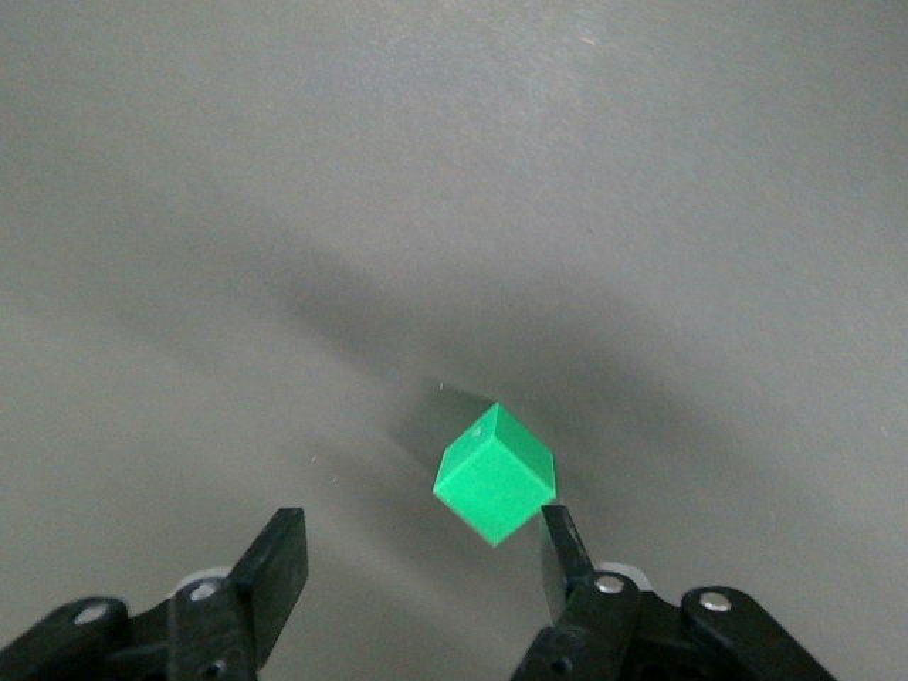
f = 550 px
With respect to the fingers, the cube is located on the right.
